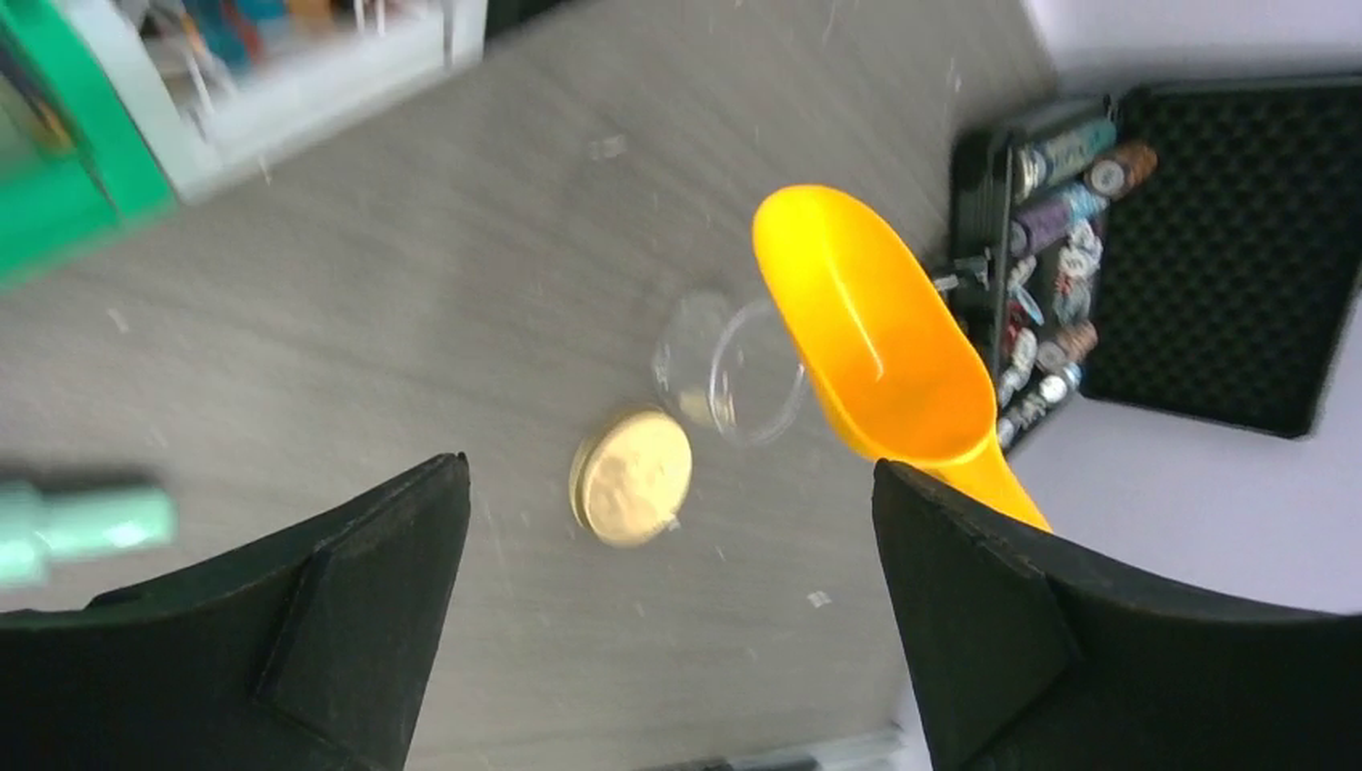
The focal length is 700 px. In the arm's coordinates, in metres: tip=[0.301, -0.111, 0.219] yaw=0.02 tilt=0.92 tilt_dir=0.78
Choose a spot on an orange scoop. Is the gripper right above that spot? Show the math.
Orange scoop: pixel (887, 352)
Going straight down, the gripper lands at: (339, 331)
Offset right in the picture ≈ 0.146 m
Offset up in the picture ≈ -0.003 m
Picture right, in the arm's axes = (cos(yaw), sin(yaw)) = (cos(0.02), sin(0.02)) = (1.000, 0.020)
Picture up, in the arm's axes = (-sin(yaw), cos(yaw)) = (-0.020, 1.000)
Move = offset right × picture right + offset up × picture up = 0.146 × (1.000, 0.020) + (-0.003) × (-0.020, 1.000) = (0.146, 0.000) m
Target = tip + move = (0.301, -0.111) + (0.146, 0.000) = (0.447, -0.111) m
Distance to move = √(0.146² + 0.000²) = 0.146 m
Lined up (within 0.02 m)? 0.146 ≥ 0.02, so no
